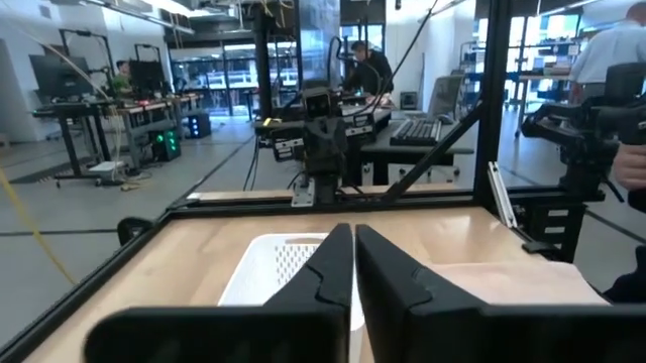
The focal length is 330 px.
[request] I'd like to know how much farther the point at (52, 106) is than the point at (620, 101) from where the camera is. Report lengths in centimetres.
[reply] 263 centimetres
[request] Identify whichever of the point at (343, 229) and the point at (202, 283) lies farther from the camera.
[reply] the point at (202, 283)
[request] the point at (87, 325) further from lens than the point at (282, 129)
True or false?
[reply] false
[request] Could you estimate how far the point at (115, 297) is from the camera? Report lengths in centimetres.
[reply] 49 centimetres
